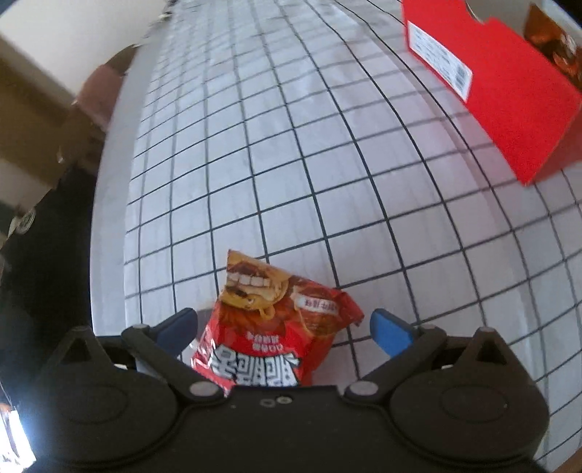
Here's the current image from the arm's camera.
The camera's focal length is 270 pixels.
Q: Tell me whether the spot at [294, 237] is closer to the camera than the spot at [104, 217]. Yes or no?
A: yes
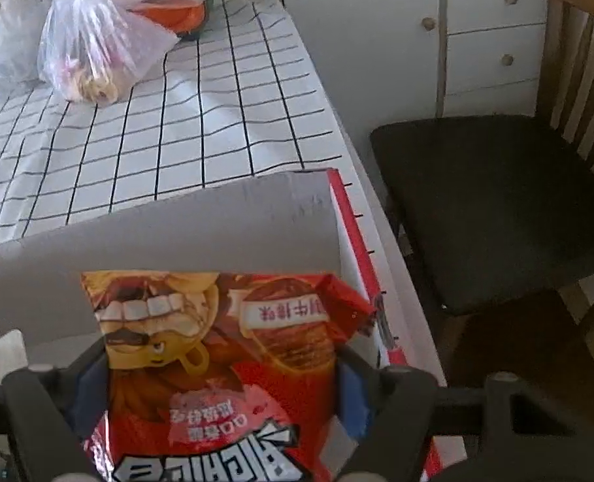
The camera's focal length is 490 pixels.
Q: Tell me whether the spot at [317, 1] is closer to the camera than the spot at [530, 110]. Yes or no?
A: yes
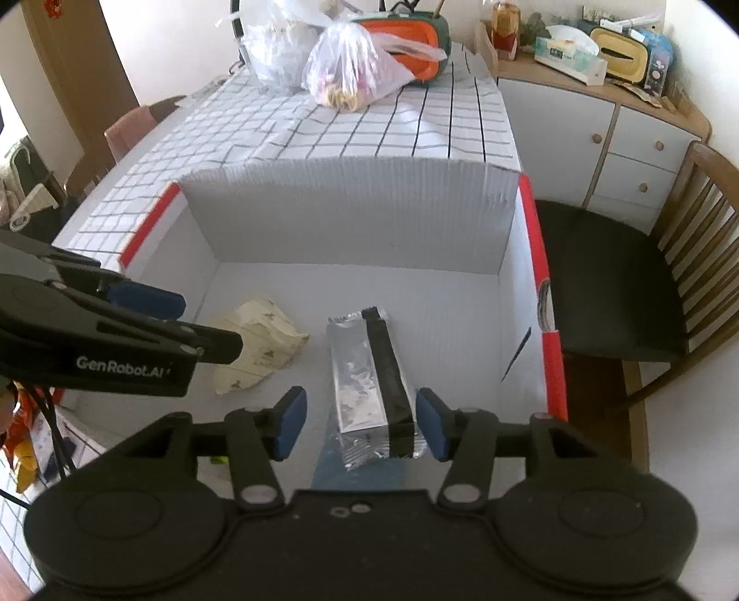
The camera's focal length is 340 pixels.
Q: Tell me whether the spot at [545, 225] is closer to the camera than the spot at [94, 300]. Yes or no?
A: no
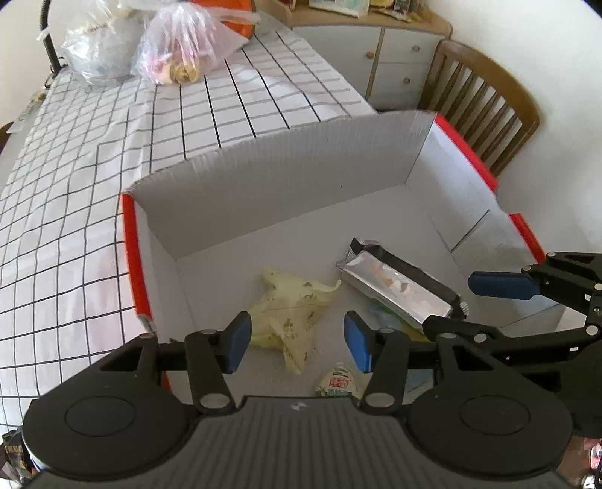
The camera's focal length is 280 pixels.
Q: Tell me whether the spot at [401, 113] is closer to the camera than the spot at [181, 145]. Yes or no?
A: yes
